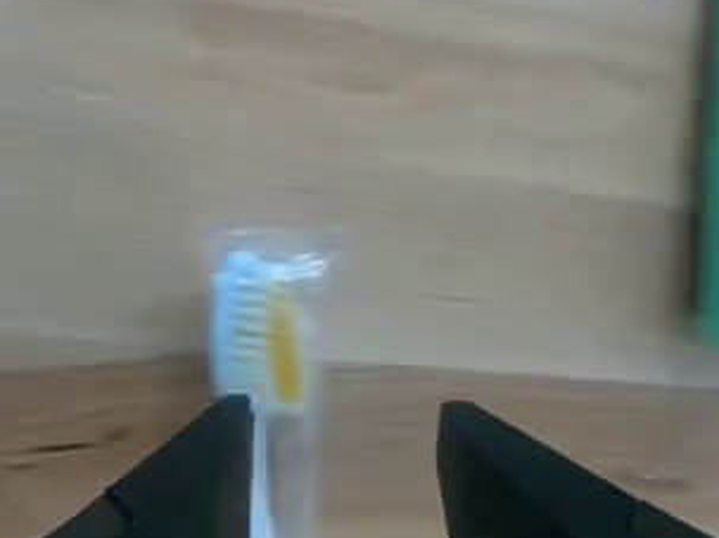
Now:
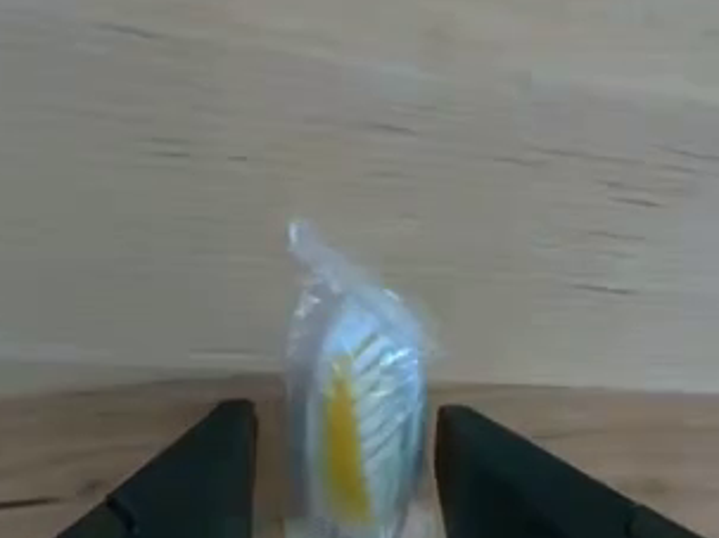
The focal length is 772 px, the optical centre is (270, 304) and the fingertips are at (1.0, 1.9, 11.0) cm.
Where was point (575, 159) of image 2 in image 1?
[416, 209]
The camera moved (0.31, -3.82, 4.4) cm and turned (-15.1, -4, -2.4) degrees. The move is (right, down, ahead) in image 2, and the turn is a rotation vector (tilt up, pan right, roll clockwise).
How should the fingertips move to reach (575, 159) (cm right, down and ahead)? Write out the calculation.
Same point in image 1: (416, 209)
Lens distortion: small
Without the rotation = (416, 209) rotated by (15.1, 4, 2.4) degrees = (494, -5)
Disparity in y = -5 − 159 = -164 px
Pixels from centre = -5 − 304 = -309 px
Depth = (focal length × move down − pixels from centre × move ahead) / disparity = (772 × (-3.82) − (-309) × 4.4) / (-164) = (-2949.04 − (-1359.6)) / (-164) = -1589.44 / (-164) = 9.7 cm
Right of the camera = (x − centre x) × depth / focal length = (575 − 270) × 9.7 / 772 = 3.8 cm
Down from the camera = (y − centre y) × depth / focal length = (159 − 304) × 9.7 / 772 = -1.8 cm
Offset = (right, down, depth) − fingertips = (3.8, -1.8, 9.7) − (1.0, 1.9, 11.0) = (2.8, -3.7, -1.3) cm
Is that point where the fingertips would close? no
